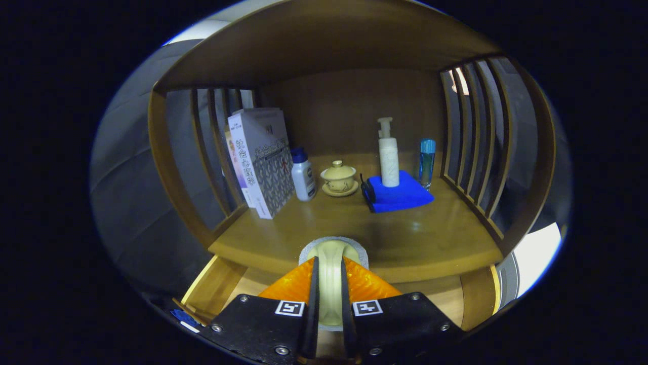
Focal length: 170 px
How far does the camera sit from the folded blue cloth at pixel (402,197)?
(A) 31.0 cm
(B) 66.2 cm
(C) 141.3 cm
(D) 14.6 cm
(A)

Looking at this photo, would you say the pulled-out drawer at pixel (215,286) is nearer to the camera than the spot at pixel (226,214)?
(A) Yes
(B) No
(A)

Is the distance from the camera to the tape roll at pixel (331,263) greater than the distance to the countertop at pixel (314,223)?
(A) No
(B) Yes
(A)

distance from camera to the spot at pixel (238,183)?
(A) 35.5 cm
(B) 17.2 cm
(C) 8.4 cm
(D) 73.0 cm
(A)

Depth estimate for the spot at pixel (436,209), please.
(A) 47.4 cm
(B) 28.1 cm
(B)

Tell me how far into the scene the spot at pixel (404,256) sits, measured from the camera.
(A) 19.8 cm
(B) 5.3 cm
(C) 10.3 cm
(A)

